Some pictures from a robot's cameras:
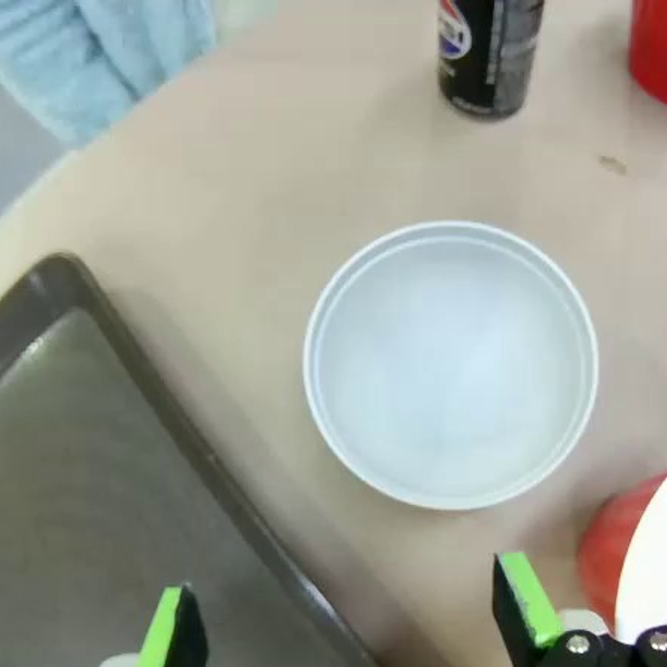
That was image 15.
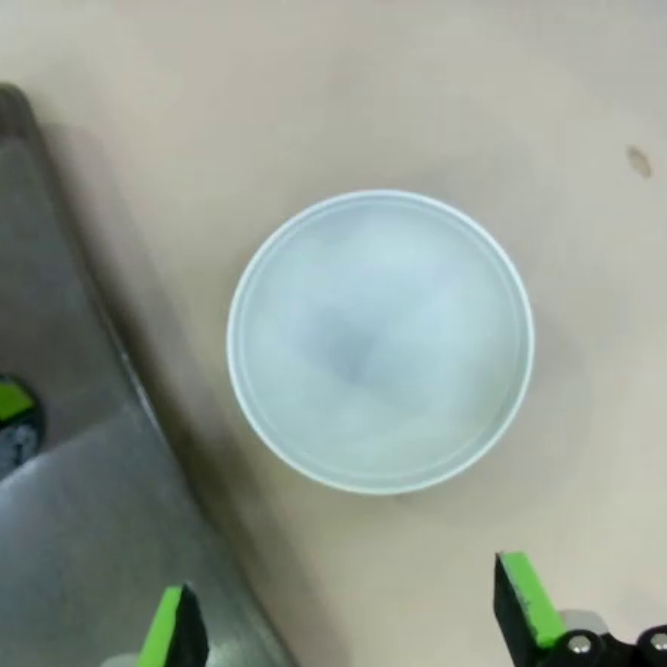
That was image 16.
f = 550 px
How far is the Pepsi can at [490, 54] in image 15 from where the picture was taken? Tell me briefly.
About 22.1 centimetres.
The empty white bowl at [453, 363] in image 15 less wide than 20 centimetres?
Yep.
